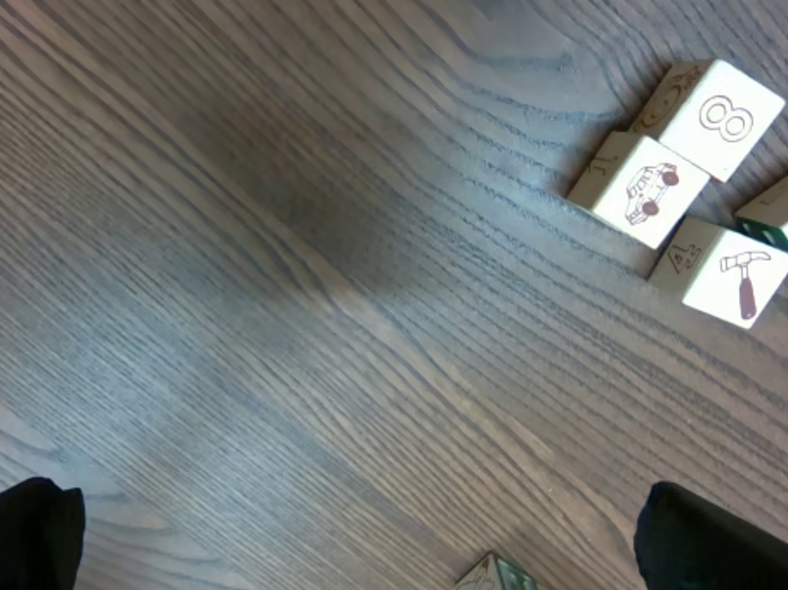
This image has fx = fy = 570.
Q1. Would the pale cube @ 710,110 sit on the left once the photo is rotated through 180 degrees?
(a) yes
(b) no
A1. a

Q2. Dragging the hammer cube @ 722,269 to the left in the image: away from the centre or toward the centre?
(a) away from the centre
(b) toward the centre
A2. b

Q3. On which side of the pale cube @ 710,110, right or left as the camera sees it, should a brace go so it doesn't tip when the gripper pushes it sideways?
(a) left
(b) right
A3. b

